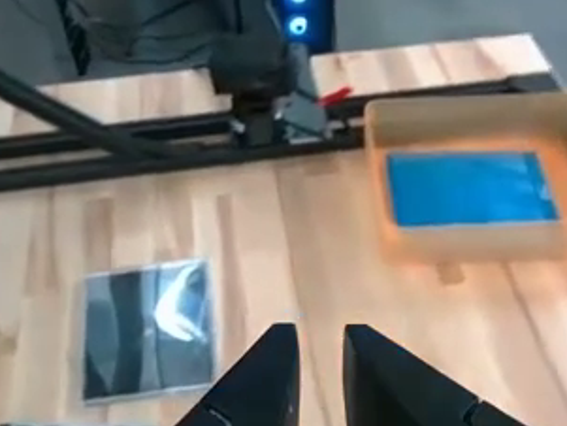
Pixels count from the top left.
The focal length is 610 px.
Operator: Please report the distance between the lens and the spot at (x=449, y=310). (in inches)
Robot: The depth is 23.3 inches.
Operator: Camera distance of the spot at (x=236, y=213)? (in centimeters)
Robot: Close to 67.7 centimeters.
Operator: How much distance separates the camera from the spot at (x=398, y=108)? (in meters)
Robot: About 0.697 meters from the camera.
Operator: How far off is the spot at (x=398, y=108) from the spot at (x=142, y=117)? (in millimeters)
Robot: It comes to 315 millimeters.
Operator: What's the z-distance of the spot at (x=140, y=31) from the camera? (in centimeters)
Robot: Roughly 197.7 centimeters from the viewpoint.
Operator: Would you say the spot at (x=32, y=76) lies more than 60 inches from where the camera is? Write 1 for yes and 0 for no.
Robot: 1
